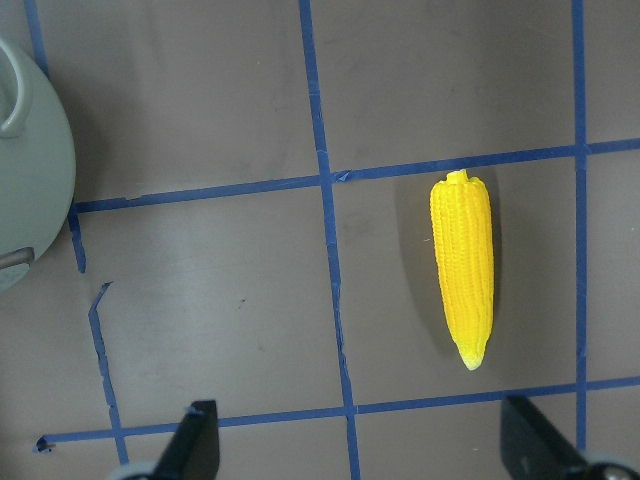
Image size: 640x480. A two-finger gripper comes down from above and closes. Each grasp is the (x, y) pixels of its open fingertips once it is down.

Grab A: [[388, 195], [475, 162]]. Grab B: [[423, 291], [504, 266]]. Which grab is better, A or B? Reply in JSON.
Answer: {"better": "B", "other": "slips"}

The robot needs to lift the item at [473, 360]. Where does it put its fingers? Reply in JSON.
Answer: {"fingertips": [[425, 277], [499, 266]]}

